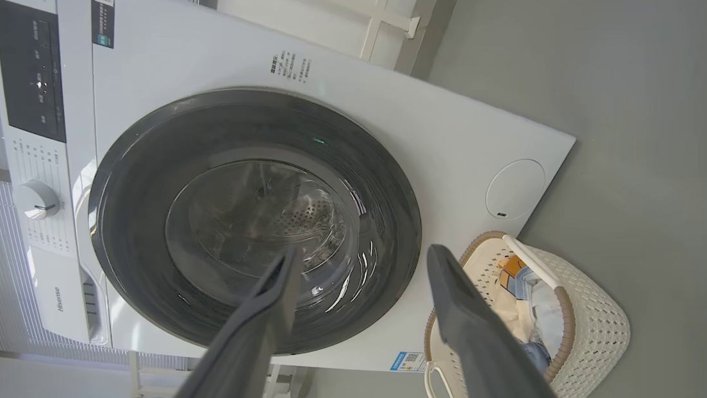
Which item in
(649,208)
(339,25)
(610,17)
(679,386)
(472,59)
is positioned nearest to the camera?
(679,386)

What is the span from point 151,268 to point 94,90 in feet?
0.811

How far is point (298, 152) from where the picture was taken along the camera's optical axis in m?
0.388

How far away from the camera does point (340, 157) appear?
1.294 feet

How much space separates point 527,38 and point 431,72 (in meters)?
0.457

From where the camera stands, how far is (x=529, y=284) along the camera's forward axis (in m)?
0.430

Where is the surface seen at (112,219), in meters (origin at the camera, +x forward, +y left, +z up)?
(0.395, 0.305, -0.026)

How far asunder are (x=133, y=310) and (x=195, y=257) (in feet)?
0.446

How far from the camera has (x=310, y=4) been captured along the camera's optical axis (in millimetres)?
1092

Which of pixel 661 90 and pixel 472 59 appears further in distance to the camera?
pixel 472 59

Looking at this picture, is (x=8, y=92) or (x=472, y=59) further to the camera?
(x=472, y=59)

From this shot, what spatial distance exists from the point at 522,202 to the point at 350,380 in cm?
96.5

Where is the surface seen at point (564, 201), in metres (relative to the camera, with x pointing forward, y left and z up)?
(0.511, -0.341, -0.004)

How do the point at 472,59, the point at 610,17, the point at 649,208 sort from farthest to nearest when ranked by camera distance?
1. the point at 472,59
2. the point at 610,17
3. the point at 649,208

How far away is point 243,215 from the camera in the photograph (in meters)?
0.496

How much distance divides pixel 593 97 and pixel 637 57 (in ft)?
0.245

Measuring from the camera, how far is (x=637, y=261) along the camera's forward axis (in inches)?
15.30

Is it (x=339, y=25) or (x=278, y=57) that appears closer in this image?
(x=278, y=57)

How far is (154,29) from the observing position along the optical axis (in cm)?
33.8

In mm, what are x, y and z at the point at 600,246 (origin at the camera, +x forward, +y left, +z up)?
(439, -346, -67)

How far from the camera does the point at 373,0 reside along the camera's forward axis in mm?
1124

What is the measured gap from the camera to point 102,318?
1.658 feet

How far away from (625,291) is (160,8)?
2.106ft
